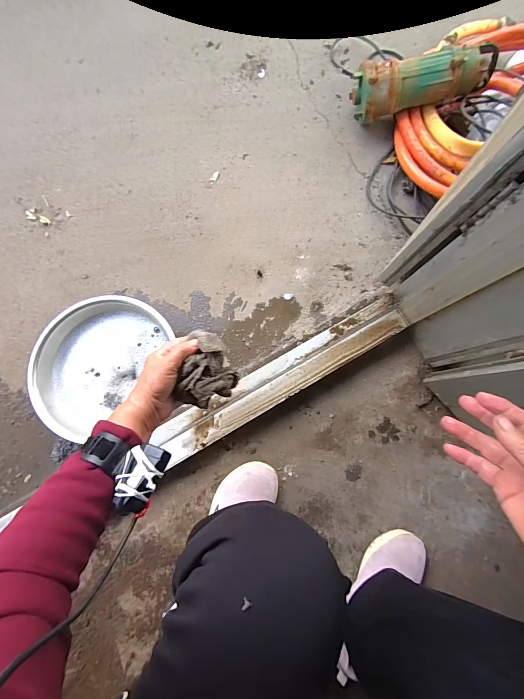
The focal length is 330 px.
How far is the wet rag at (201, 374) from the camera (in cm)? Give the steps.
Edge pixels: (215, 334), (197, 407)
Actual span ≈ 10.5 cm
Span in the image = √((215 - 197)² + (407 - 334)²) = 75 px
Depth = focal length · actual span / span in the image = 330 · 10.5 / 75 = 46.2 cm
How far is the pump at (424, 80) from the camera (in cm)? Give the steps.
Edge pixels: (350, 97), (498, 56)
Actual span ≈ 39.1 cm
Span in the image = √((498 - 350)² + (97 - 56)²) = 154 px
Depth = focal length · actual span / span in the image = 330 · 39.1 / 154 = 83.8 cm
